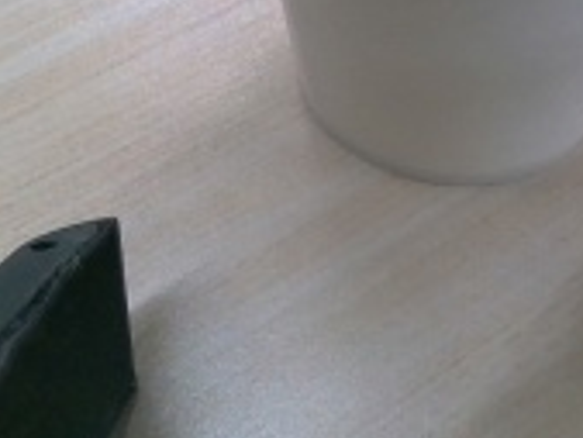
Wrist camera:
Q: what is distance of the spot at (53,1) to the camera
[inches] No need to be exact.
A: 6 in
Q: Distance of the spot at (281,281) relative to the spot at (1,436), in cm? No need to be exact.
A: 6 cm
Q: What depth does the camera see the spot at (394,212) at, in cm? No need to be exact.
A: 13 cm
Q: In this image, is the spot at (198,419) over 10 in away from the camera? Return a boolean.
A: false
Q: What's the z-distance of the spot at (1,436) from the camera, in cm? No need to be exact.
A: 7 cm
